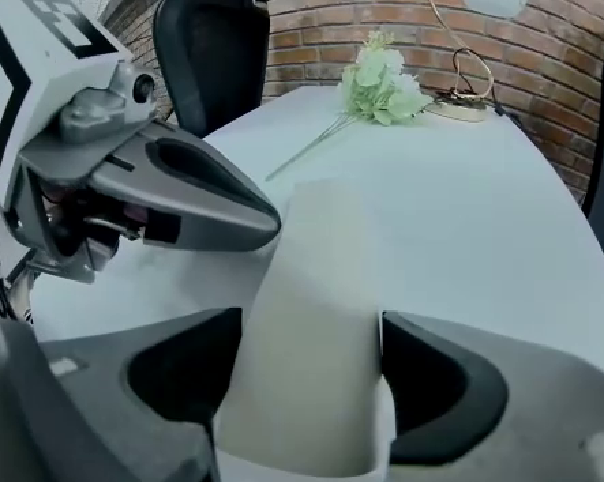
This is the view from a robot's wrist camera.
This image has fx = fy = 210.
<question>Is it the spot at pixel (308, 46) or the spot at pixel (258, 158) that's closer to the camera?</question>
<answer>spot at pixel (258, 158)</answer>
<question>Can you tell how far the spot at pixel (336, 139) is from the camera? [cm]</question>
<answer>27.0</answer>
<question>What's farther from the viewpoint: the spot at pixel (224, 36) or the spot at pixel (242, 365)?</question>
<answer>spot at pixel (224, 36)</answer>
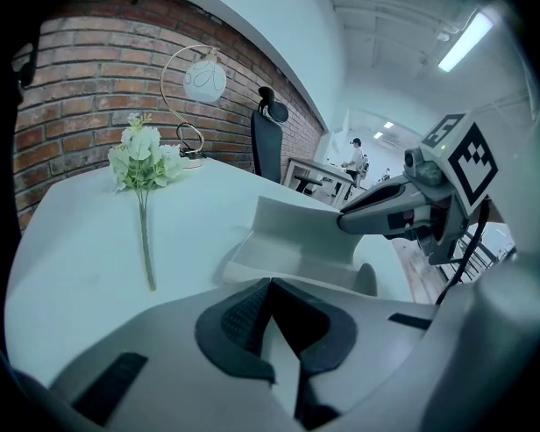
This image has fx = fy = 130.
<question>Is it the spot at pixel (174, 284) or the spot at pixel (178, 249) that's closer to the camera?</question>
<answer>spot at pixel (174, 284)</answer>
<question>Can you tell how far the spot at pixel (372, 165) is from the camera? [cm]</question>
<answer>389.2</answer>
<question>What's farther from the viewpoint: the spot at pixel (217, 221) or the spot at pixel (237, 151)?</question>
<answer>spot at pixel (237, 151)</answer>
